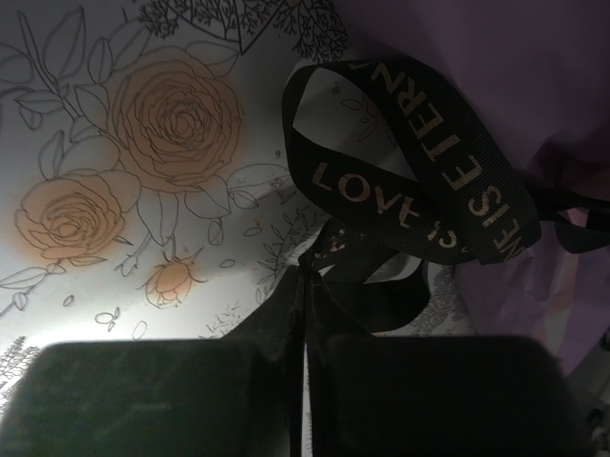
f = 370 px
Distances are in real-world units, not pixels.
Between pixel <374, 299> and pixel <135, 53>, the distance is 6 inches.
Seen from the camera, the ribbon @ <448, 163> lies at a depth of 4 inches.
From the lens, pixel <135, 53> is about 4 inches away.
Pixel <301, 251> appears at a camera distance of 6 inches.
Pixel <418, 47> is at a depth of 4 inches.
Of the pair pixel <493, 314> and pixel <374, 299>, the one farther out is pixel <493, 314>.
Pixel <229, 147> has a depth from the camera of 5 inches.
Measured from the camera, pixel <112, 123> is 4 inches away.
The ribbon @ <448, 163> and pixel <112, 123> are 4 inches apart.
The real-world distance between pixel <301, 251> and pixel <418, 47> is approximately 4 inches.
